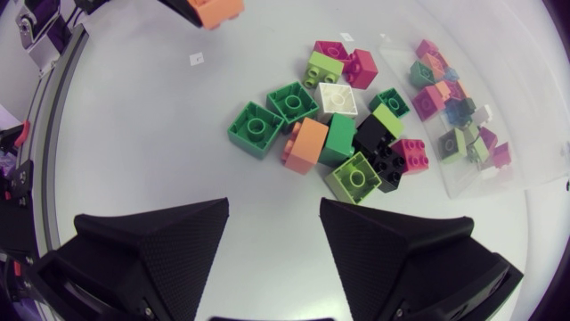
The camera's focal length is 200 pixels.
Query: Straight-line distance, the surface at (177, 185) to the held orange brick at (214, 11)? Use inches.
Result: About 5.2 inches.
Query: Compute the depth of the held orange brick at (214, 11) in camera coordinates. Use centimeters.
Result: About 10.0 centimeters.
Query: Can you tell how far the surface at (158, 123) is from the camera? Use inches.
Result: About 6.5 inches.
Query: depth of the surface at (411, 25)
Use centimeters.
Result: About 30.6 centimeters.
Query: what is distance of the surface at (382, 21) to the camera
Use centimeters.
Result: About 28.0 centimeters.
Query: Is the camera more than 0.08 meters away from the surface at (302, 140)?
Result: Yes.
